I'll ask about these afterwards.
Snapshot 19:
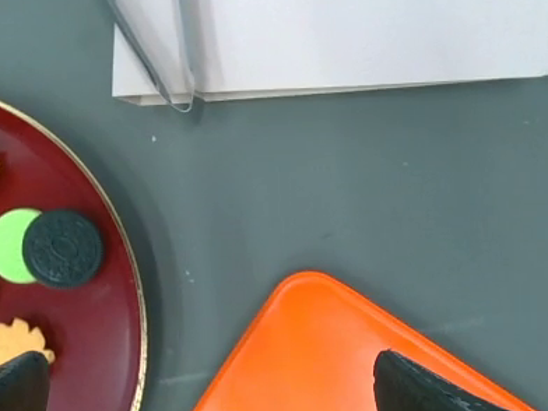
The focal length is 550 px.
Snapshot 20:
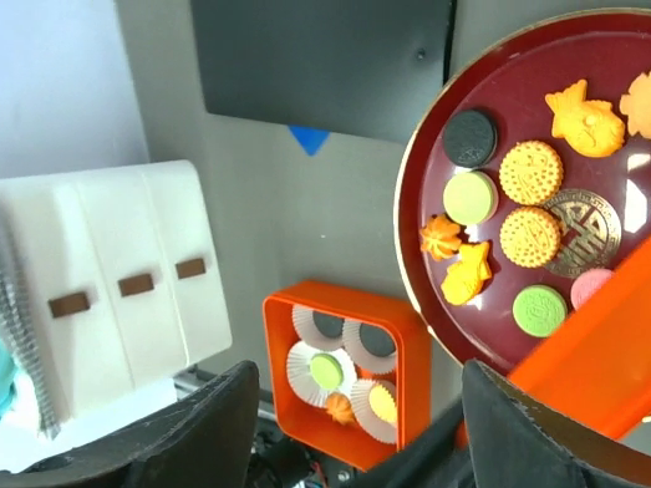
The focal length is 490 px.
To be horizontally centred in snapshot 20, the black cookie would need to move left.
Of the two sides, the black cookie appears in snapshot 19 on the left.
